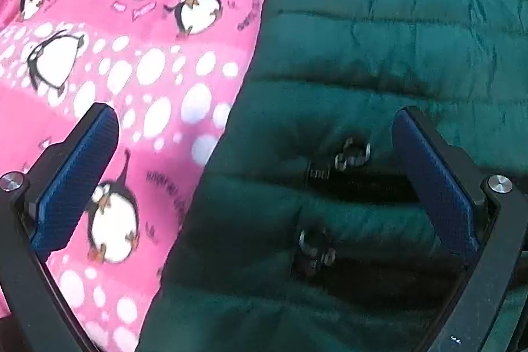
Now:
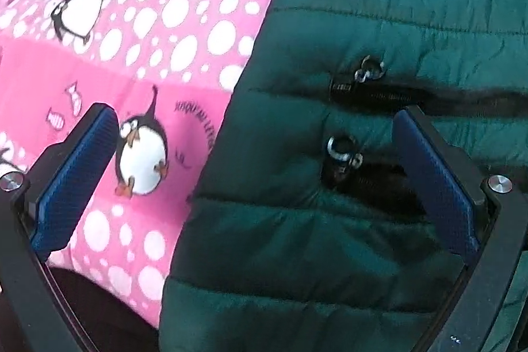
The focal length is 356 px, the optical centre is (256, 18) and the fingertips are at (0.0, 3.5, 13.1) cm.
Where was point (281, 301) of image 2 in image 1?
out of view
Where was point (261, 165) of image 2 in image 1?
[230, 253]
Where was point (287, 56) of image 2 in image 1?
[263, 133]
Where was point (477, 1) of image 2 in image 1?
[479, 65]
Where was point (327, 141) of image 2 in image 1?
[299, 234]
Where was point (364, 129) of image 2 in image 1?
[341, 219]
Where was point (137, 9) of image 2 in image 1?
[112, 61]
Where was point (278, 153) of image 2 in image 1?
[247, 244]
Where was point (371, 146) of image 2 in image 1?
[348, 237]
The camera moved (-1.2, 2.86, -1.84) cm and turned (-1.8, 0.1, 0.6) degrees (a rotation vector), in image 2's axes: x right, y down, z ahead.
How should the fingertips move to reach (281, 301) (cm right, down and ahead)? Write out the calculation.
In image 1: out of view, so can't triangulate
Depth by eye ~ 10.4 cm
Right of the camera ~ 1.0 cm
Down from the camera ~ 10.8 cm
From the fingertips = (right, down, depth) - fingertips = (1.0, 10.8, 10.4) - (0.0, 3.5, 13.1) = (1.0, 7.3, -2.7) cm
Between the fingers? no
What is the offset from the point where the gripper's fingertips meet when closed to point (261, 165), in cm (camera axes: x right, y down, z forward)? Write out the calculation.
In image 1: (230, 253)
Lens distortion: too large to triangulate
Depth by eye ~ 13.8 cm
Right of the camera ~ 0.2 cm
Down from the camera ~ 6.1 cm
From the fingertips = (right, down, depth) - fingertips = (0.2, 6.1, 13.8) - (0.0, 3.5, 13.1) = (0.2, 2.6, 0.7) cm
Between the fingers? no
